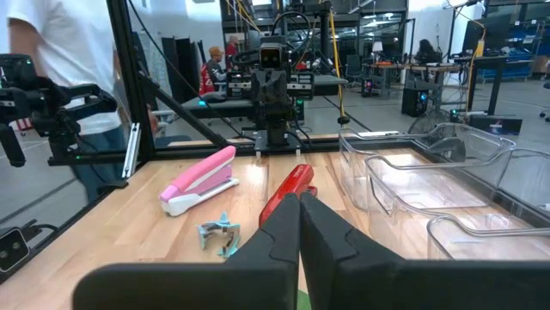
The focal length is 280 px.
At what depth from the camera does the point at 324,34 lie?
1521 mm

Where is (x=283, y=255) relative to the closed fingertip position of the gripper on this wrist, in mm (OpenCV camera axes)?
(-8, 3, -49)

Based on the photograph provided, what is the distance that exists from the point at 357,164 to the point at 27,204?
3.082 metres

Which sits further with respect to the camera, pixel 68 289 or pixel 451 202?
pixel 451 202

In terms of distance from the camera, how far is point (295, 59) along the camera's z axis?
63.1 cm

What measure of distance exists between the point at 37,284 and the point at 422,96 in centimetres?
538.0

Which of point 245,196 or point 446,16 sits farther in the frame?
point 446,16

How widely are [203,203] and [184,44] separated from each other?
19.266 ft

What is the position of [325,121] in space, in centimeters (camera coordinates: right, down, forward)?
(83.7, -56.9, 446.4)

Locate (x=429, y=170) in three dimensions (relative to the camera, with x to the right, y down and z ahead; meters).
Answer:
(0.346, 0.028, 0.613)

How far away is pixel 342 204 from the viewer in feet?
1.613

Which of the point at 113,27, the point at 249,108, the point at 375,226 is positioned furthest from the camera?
the point at 249,108

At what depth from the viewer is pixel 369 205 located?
45.8 cm

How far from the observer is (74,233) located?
44.8 centimetres

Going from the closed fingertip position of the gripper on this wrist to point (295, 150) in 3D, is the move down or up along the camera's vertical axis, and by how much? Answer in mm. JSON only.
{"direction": "up", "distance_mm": 38}

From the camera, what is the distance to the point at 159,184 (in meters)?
0.617

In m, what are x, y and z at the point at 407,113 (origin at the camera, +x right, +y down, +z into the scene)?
(2.429, -0.796, 4.999)

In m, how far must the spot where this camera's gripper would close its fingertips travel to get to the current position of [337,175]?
0.524

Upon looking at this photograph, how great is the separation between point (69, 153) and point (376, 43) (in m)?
6.142

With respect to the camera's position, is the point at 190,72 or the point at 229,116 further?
the point at 190,72

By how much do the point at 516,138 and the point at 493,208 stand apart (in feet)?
12.885

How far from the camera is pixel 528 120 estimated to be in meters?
4.067

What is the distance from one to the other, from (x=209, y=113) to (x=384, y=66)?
17.949 feet

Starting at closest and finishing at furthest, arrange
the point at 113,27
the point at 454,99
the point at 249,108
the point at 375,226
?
the point at 375,226, the point at 113,27, the point at 249,108, the point at 454,99

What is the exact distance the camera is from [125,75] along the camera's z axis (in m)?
0.688

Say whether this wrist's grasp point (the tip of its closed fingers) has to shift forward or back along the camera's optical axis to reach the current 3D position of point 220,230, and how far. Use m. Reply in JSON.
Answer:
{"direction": "forward", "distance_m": 0.306}

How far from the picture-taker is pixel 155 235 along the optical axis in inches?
17.04
